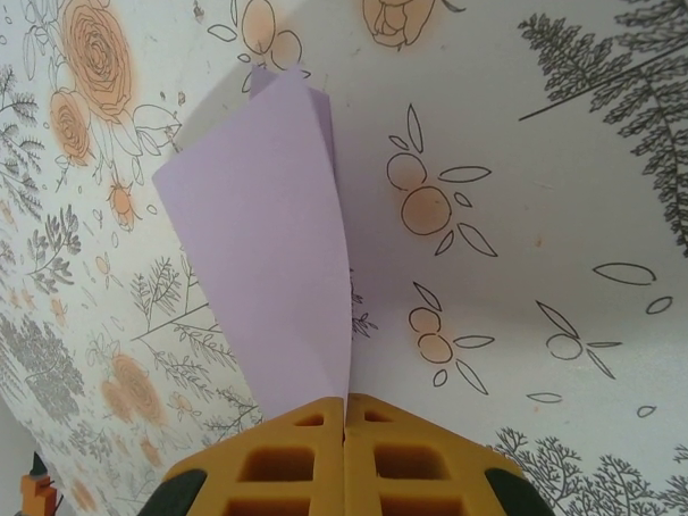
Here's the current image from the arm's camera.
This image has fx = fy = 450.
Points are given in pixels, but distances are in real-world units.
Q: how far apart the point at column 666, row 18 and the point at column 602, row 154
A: ~2.1 centimetres
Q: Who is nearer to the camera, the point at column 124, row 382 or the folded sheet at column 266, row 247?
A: the folded sheet at column 266, row 247
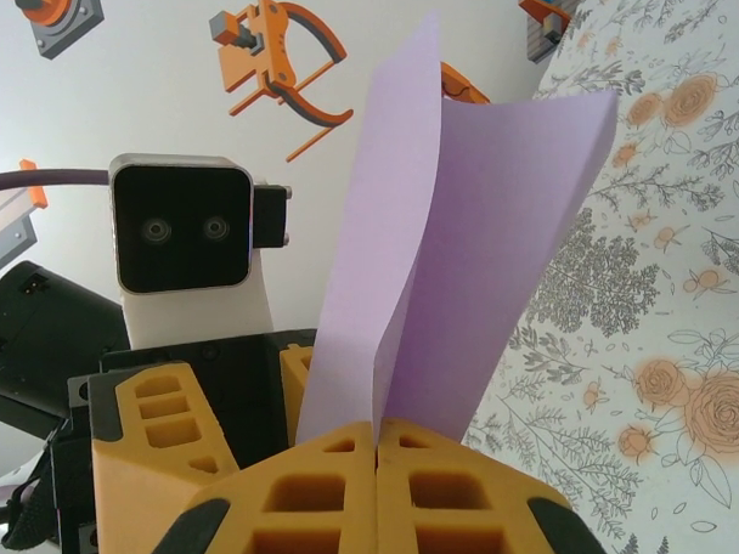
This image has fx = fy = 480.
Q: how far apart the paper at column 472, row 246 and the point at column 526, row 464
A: ~32.1 centimetres
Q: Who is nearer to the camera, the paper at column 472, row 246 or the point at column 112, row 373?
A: the paper at column 472, row 246
